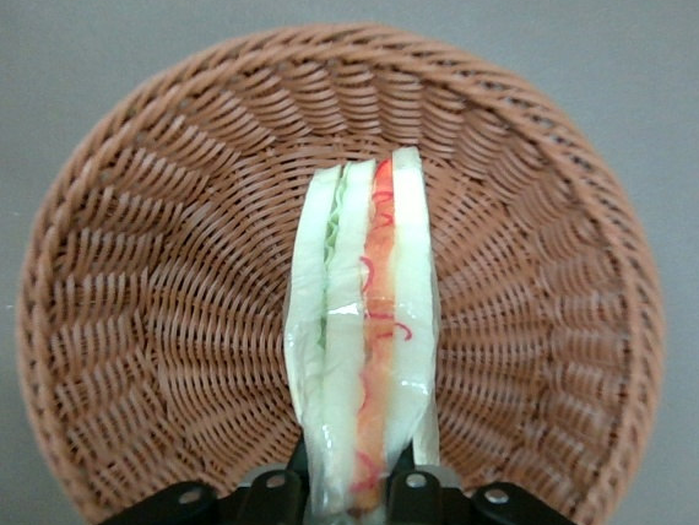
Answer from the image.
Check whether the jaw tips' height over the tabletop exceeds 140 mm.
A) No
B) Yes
A

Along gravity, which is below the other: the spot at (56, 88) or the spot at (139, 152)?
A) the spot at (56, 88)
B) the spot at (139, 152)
A

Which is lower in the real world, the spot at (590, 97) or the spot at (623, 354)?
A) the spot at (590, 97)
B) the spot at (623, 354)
A

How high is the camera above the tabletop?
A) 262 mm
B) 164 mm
A

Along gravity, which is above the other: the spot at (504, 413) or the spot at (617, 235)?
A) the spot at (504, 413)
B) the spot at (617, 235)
B

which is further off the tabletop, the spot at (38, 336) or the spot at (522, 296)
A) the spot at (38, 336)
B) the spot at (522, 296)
A

